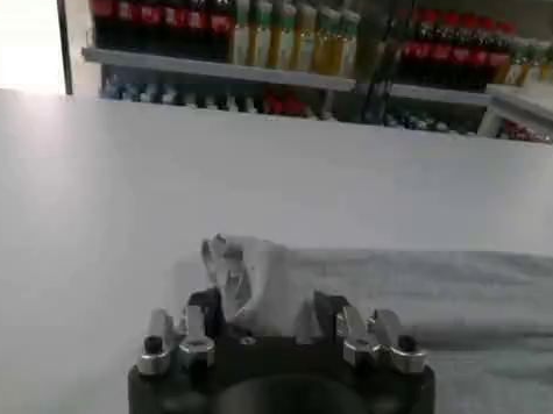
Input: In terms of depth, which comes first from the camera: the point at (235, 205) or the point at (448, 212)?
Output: The point at (235, 205)
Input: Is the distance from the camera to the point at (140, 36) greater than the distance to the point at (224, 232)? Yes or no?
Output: Yes
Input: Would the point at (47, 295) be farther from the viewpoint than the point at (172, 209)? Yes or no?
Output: No
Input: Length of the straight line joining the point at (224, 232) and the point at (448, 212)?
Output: Approx. 0.20 metres
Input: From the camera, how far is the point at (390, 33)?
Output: Approx. 1.18 metres
